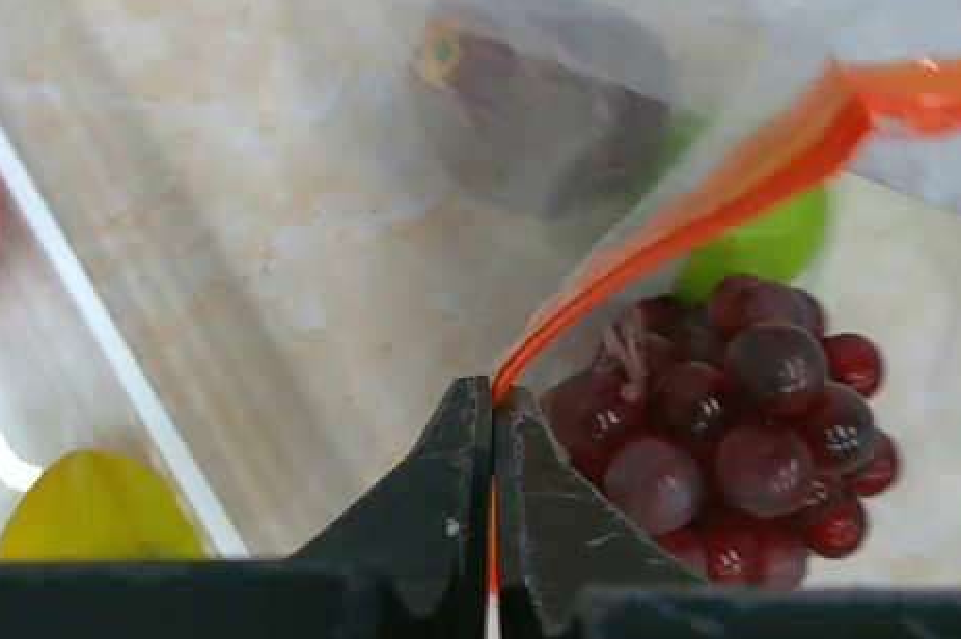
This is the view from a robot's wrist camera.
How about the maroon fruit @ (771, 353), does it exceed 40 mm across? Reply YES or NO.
NO.
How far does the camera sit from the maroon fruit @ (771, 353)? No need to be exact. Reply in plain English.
The depth of the maroon fruit @ (771, 353) is 21 cm.
